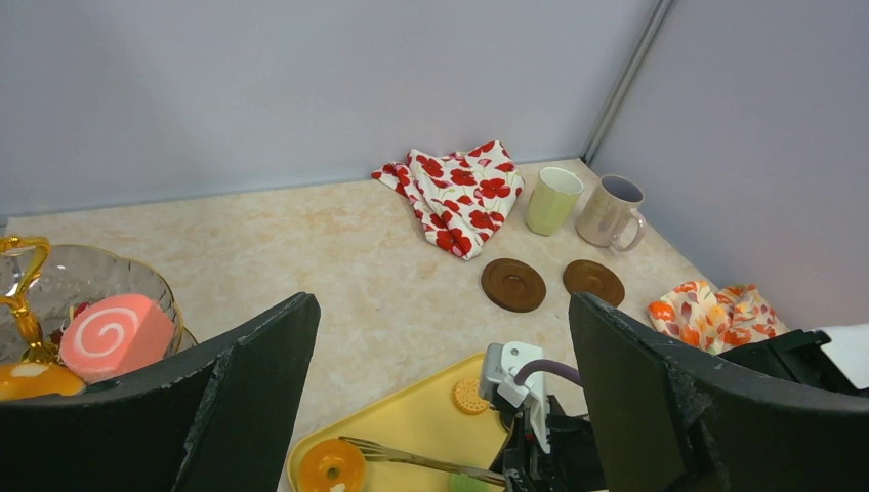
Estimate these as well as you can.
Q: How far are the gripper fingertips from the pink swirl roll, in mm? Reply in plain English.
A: The fingertips are 239 mm from the pink swirl roll.
